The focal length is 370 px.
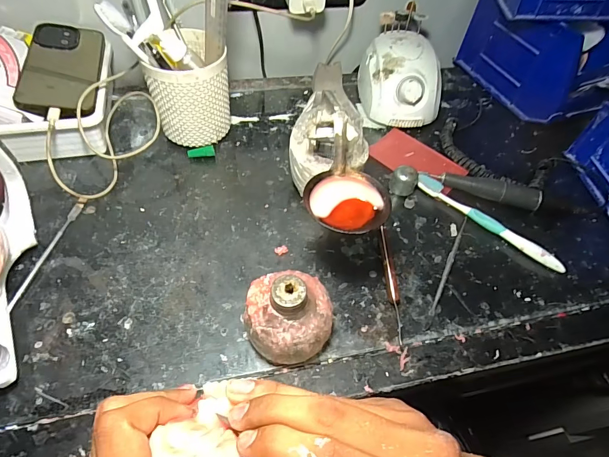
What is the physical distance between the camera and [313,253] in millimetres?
392

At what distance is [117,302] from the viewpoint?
0.34 meters

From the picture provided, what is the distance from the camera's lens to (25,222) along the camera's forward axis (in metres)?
0.35

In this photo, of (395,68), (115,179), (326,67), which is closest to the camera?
(115,179)

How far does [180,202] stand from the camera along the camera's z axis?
1.380ft

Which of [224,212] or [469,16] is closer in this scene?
[224,212]

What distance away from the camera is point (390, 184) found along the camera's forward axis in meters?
0.46

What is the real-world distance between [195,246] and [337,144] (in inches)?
7.28

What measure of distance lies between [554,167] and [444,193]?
167mm

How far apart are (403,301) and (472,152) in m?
0.26

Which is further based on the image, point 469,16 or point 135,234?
point 469,16

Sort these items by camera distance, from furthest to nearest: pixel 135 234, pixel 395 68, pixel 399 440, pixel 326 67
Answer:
1. pixel 326 67
2. pixel 395 68
3. pixel 135 234
4. pixel 399 440

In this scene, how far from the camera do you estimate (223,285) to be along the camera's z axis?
364mm

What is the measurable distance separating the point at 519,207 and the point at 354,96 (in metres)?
0.29

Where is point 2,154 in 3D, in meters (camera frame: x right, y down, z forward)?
(-0.249, -0.061, 0.302)

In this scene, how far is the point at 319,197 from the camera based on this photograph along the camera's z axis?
1.008 ft

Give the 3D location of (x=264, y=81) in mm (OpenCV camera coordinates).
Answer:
(-64, -233, 582)

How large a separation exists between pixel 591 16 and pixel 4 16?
74.6 cm

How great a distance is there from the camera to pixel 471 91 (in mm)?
582

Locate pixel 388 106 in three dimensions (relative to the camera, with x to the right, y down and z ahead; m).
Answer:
(0.116, -0.167, 0.501)

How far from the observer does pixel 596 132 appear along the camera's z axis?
466mm

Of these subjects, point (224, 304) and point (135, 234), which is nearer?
point (224, 304)

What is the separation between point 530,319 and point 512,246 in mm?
87
